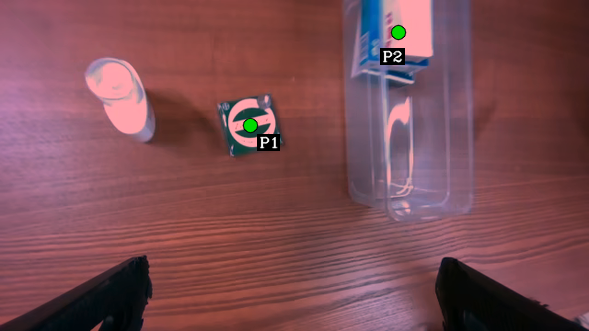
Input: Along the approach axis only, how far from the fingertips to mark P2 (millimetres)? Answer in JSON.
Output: {"result_mm": 298}
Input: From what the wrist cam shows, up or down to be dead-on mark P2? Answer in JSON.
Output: {"result": "up"}
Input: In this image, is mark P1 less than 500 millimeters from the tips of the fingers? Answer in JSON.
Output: {"result": true}
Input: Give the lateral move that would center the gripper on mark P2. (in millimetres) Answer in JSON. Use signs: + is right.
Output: {"right_mm": 116}
